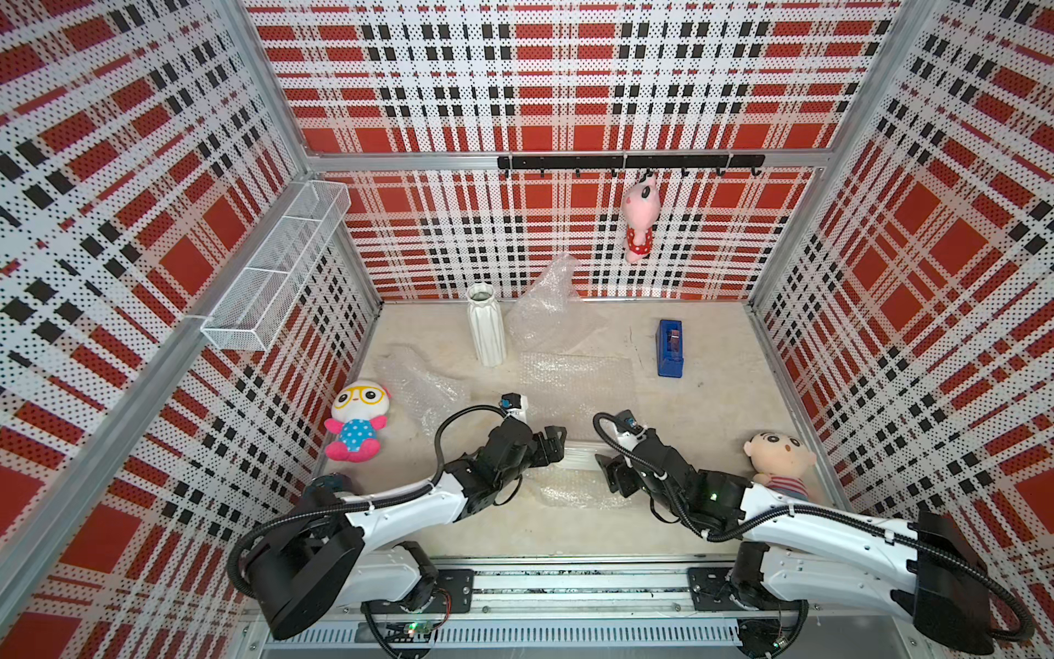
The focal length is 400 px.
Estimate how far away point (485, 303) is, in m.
0.915
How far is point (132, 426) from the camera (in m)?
0.517
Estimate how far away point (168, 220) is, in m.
0.599
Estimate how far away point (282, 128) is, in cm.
83.8
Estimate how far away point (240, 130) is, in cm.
74.4
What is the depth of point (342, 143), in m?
0.895
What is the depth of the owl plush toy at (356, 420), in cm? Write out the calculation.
Actual size ≈ 19.2 cm
Endpoints: (352, 460), (361, 379)
Size in pixels = sqrt((361 - 352)^2 + (460 - 379)^2) = 81 px
Depth = focal length * actual size / size in pixels = 400 * 19.2 / 81 = 94.8 cm
